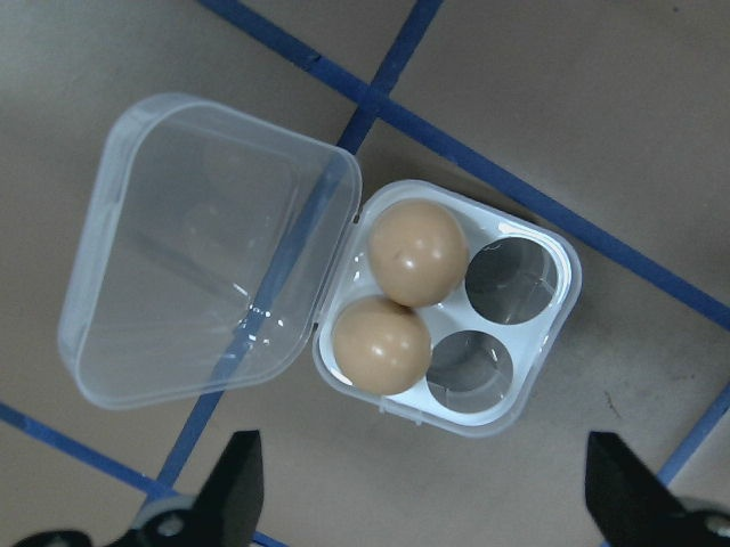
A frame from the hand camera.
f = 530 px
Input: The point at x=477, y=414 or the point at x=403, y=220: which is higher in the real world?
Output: The point at x=403, y=220
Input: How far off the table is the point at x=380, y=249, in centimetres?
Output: Around 5.0 cm
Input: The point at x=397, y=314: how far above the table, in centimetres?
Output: Around 4.9 cm
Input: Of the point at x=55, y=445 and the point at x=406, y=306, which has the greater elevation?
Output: The point at x=406, y=306
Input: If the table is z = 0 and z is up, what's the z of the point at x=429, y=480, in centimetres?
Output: Around 0.0 cm
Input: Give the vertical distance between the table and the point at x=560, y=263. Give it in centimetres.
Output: Around 3.1 cm
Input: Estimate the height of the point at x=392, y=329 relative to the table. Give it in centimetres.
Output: Around 5.4 cm
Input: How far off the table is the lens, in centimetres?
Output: Around 25.7 cm
